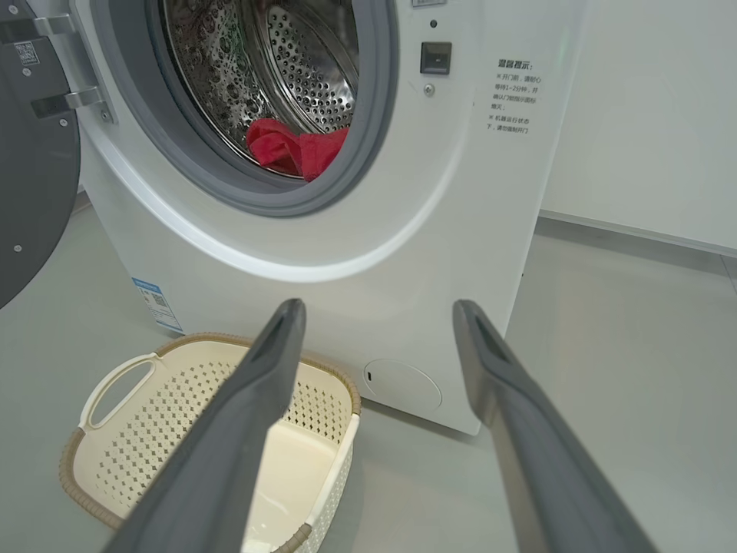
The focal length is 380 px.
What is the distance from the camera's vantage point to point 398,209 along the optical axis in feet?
1.13

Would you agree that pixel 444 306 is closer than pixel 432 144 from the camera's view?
No

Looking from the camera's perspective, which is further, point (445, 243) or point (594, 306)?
point (594, 306)

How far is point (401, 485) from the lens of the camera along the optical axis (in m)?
0.46

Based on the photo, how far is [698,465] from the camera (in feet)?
1.57

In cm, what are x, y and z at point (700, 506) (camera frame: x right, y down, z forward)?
(39.7, 27.5, 43.8)

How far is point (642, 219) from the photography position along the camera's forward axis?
0.79 m

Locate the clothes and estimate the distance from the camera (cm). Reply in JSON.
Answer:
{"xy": [294, 149], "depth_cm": 44.1}

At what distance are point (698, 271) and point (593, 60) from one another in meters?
0.49

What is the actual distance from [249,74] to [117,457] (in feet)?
1.83

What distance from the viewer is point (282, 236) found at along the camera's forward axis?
1.405ft

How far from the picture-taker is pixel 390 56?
0.894 ft

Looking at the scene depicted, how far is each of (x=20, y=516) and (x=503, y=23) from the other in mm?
703

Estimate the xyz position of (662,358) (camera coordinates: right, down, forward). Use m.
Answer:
(0.482, 0.135, 0.617)

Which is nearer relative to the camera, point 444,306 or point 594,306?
point 444,306

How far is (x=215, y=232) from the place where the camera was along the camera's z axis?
0.47m

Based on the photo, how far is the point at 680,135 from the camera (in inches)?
26.46

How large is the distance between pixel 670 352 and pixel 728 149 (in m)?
0.38
